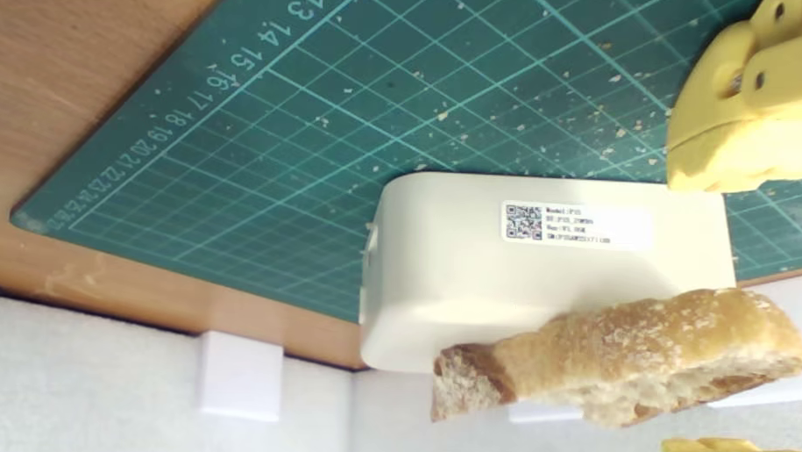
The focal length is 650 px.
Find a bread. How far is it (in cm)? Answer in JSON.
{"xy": [620, 358], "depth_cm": 21.5}
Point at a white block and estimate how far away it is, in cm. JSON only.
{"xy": [476, 269], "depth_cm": 24.9}
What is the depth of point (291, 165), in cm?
26.3
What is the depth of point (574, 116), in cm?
22.1
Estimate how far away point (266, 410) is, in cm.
55.3
